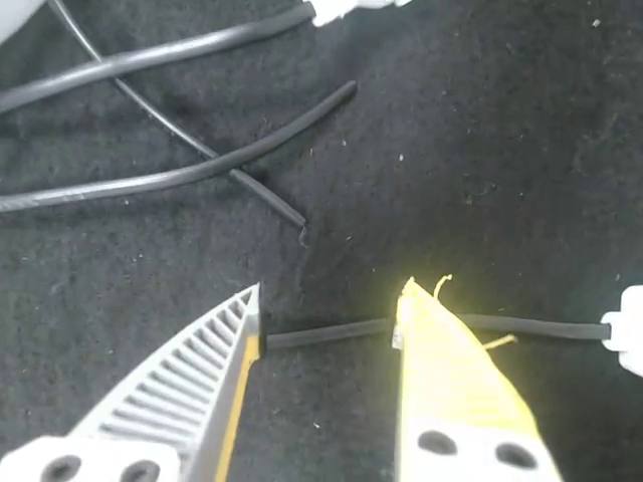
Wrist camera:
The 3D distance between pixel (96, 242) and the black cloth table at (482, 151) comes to 13.1 cm.
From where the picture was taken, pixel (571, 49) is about 15.2 cm away.
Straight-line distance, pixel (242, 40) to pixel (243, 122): 2.5 cm.
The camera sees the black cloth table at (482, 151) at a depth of 15.2 cm.
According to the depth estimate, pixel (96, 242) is 15.2 cm from the camera.
